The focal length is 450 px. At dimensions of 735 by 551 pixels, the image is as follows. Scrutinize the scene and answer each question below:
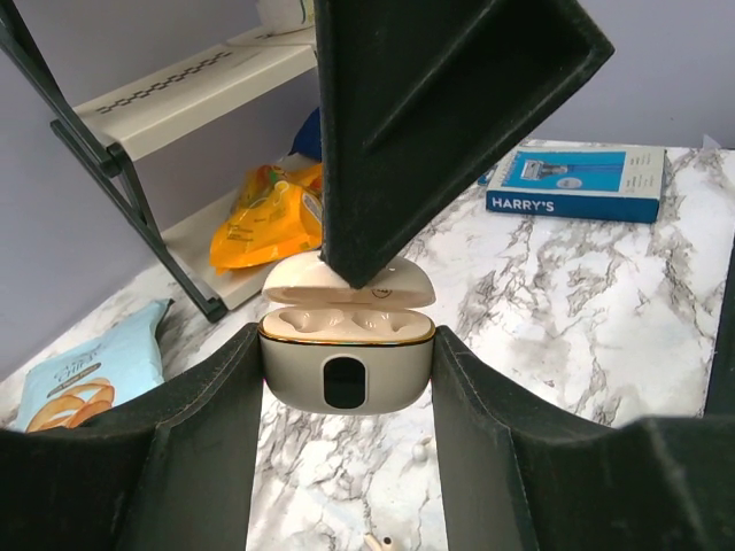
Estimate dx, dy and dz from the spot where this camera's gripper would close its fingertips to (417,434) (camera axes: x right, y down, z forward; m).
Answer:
(0.046, 0.111, 0.231)

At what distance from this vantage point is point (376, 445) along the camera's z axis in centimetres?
38.2

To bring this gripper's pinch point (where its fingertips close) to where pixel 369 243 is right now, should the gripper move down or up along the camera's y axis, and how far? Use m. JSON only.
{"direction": "up", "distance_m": 0.029}

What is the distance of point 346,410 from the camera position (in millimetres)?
135

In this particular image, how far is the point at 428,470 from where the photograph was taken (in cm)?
35.6

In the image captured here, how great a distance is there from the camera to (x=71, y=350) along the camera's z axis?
55.8 centimetres

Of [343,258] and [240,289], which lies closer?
[343,258]

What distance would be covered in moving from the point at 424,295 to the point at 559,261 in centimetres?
40.1

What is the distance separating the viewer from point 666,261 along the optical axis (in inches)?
17.80

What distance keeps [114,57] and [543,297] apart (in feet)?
2.037

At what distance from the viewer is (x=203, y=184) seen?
72.4cm

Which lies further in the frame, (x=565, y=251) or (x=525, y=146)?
(x=525, y=146)

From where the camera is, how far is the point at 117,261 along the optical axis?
2.178ft

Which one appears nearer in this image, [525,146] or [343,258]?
[343,258]

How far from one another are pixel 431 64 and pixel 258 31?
0.667 metres

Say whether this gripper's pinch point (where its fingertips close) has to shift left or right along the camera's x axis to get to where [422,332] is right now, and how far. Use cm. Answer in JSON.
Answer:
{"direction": "right", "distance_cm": 2.1}

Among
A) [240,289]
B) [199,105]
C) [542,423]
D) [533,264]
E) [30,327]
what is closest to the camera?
[542,423]

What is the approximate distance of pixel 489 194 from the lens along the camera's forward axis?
566mm

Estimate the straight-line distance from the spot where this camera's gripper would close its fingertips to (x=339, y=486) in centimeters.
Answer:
26.2

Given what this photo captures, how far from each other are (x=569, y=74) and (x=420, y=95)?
1.23 inches

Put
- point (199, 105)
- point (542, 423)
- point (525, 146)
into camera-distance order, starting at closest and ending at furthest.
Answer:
point (542, 423) < point (199, 105) < point (525, 146)

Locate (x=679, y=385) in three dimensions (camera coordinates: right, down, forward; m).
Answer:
(0.248, 0.084, 0.357)

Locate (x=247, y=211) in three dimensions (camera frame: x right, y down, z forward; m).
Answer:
(-0.150, -0.085, 0.549)

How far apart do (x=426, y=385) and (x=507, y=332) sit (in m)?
0.320

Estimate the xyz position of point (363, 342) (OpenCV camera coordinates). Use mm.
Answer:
(-2, 17, 126)

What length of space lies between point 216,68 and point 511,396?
0.592 meters

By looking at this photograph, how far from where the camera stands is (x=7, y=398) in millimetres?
544
